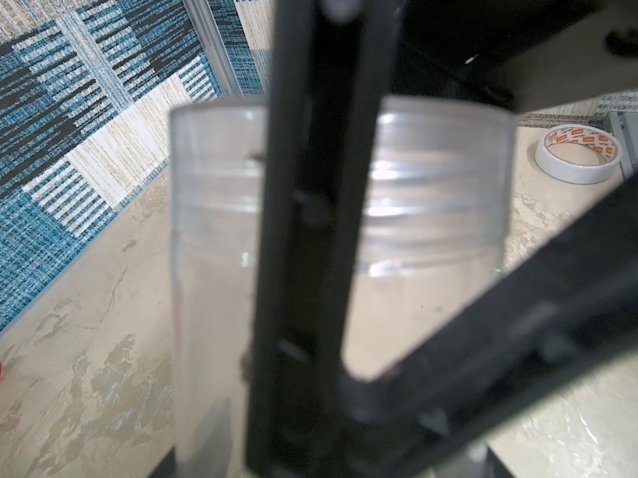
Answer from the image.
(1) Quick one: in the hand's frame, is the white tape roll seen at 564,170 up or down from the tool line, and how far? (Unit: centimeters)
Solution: The gripper should go 4.9 centimeters down.
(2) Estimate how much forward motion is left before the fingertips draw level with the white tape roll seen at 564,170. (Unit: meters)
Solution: 0.313 meters in the pointing direction.
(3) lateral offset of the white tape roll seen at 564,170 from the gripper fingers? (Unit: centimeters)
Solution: About 28.9 centimeters to the right.
